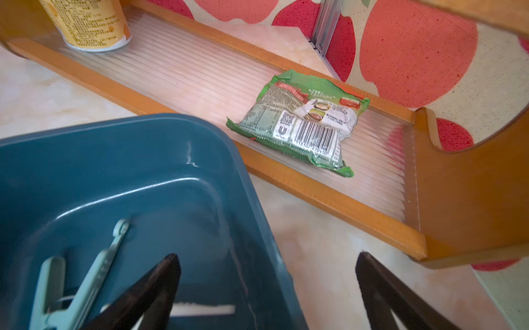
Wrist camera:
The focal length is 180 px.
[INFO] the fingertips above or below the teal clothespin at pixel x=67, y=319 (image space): above
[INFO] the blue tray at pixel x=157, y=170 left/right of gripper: left
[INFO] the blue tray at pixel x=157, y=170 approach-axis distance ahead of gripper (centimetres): 7.6
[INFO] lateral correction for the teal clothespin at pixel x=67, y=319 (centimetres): left: 11.3
